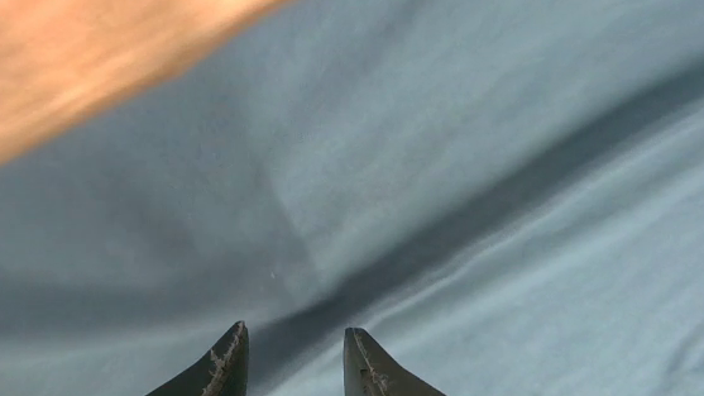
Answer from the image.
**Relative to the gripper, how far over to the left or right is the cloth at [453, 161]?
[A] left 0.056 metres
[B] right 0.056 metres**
B

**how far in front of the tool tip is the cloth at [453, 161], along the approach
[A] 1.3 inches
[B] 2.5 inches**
B

